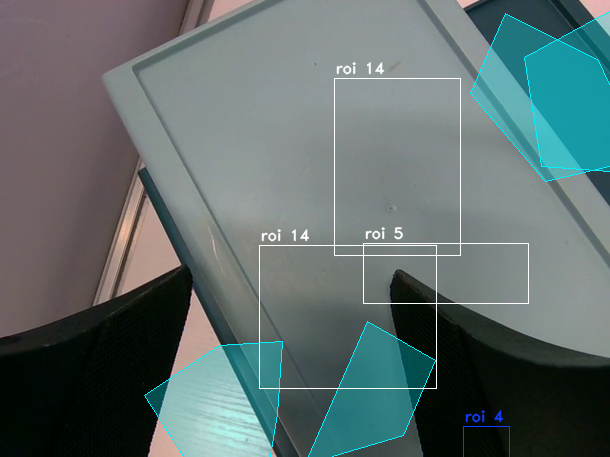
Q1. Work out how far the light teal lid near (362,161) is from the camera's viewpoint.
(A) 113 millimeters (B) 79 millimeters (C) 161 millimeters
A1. (C)

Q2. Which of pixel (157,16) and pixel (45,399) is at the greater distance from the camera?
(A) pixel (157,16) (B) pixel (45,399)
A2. (A)

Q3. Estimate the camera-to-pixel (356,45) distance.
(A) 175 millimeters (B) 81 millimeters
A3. (A)

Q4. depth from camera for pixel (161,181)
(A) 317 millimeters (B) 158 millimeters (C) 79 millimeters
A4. (B)

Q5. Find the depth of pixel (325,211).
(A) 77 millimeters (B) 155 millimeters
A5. (B)

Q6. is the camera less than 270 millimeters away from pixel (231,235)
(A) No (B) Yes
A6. (B)

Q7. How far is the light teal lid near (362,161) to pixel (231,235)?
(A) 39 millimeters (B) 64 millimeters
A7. (B)

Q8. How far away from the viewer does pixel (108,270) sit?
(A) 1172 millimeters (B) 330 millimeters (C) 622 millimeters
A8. (B)

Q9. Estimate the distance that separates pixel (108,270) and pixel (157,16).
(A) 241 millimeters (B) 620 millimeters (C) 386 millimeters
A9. (A)

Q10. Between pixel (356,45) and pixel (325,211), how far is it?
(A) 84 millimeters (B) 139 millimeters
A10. (A)

